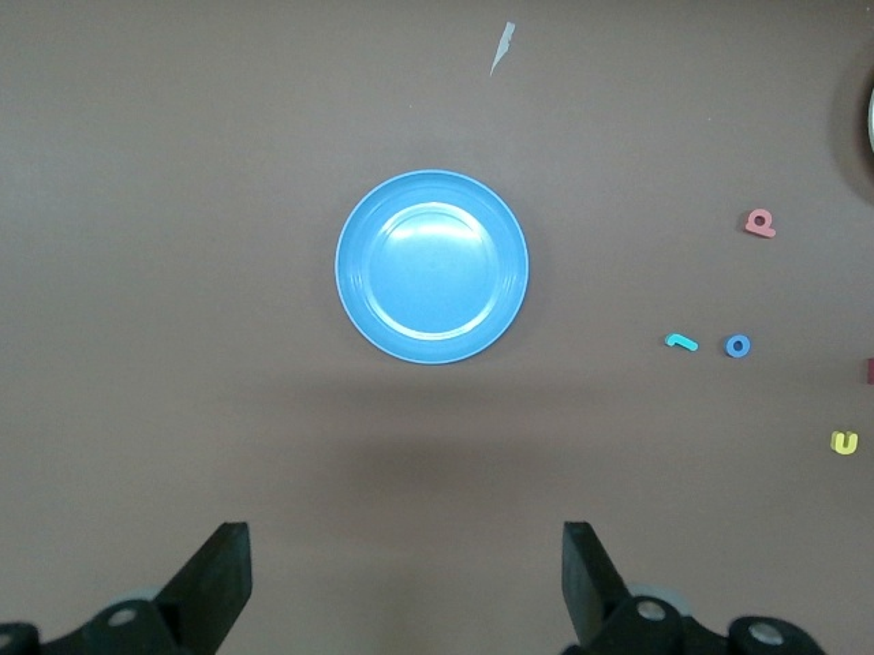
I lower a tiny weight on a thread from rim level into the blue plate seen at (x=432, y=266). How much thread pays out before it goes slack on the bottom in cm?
About 1.8 centimeters
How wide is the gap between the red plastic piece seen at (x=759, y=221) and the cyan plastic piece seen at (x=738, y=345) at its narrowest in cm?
About 10.4 centimeters
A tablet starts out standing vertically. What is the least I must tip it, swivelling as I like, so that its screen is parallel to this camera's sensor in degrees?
About 84°
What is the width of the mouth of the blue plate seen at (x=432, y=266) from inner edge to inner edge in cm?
About 18.6 centimeters
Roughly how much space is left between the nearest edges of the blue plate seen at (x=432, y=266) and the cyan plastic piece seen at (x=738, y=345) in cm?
About 22.6 centimeters
